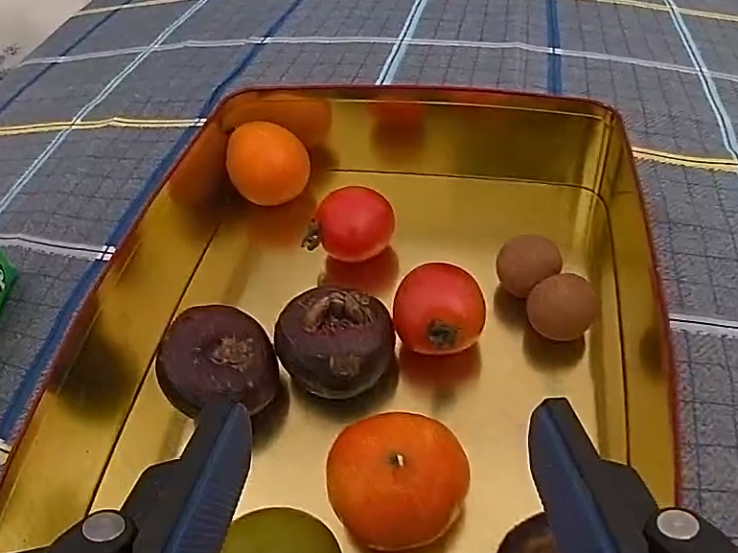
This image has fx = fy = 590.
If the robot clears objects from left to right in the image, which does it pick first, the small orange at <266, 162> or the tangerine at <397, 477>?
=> the small orange
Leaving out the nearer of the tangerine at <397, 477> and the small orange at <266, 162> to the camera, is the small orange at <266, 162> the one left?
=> yes
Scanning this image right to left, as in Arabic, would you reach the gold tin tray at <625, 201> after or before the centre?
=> before
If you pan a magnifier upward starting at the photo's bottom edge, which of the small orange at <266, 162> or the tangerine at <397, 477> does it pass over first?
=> the tangerine
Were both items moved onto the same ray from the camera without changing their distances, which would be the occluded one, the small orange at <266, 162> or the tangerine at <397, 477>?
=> the small orange
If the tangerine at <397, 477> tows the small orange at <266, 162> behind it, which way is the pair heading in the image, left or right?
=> right
